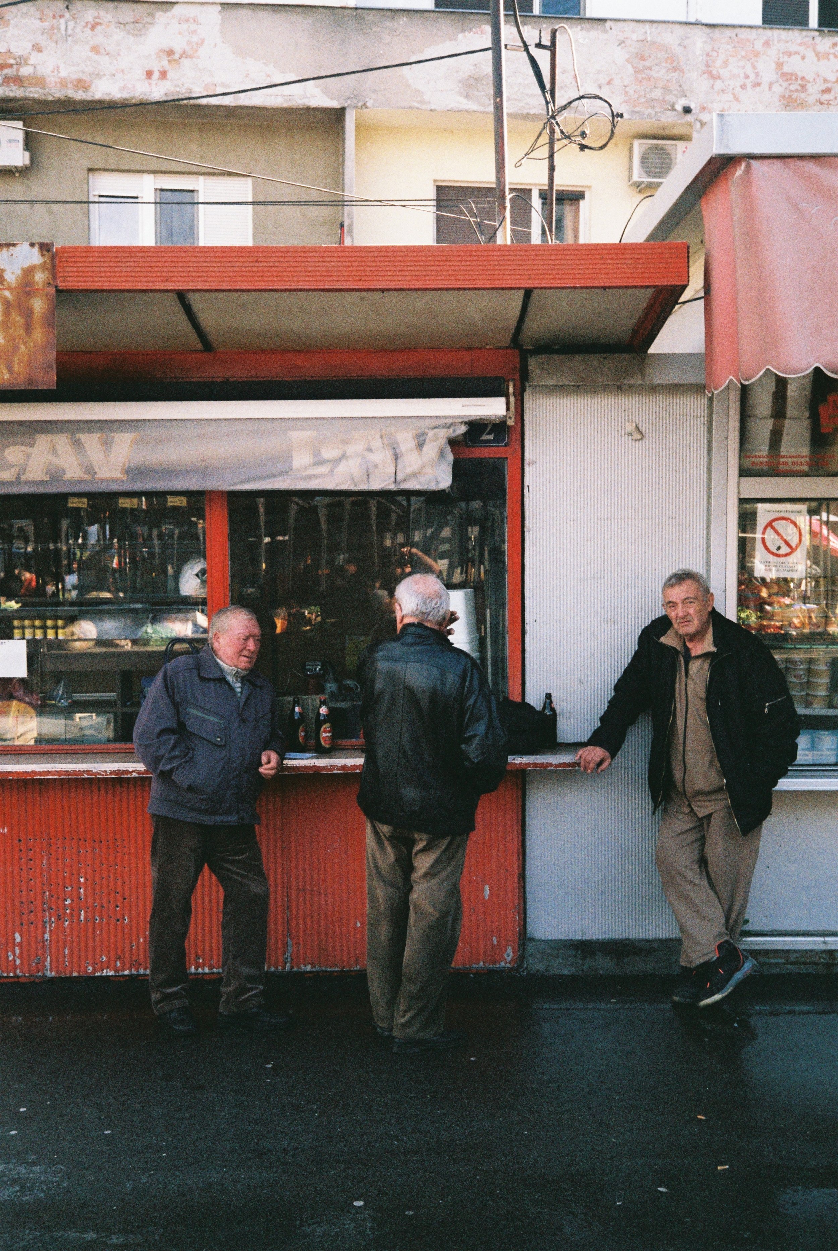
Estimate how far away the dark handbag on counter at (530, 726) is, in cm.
466.0
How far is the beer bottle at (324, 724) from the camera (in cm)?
485.2
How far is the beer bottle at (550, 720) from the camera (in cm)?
481.6
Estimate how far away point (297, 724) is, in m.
4.887
